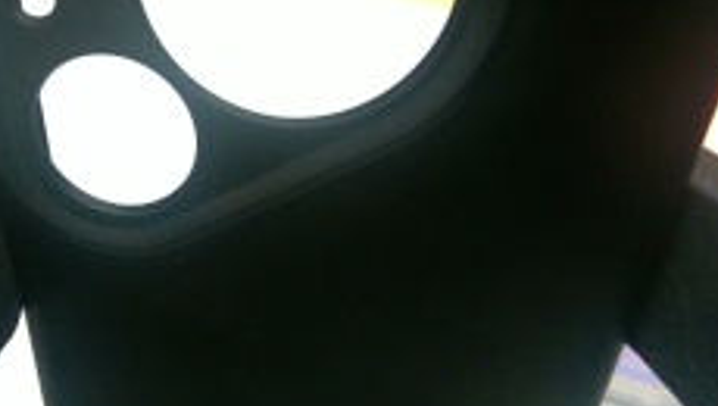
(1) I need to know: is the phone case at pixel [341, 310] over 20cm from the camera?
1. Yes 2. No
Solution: 2.
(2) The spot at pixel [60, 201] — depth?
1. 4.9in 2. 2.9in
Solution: 2.
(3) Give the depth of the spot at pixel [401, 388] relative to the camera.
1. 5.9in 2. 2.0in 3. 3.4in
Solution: 3.
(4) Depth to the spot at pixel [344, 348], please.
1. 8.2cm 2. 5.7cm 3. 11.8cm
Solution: 1.
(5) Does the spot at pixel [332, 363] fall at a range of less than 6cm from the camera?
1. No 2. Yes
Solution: 1.
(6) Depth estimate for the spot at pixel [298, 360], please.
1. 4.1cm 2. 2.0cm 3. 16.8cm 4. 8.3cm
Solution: 4.
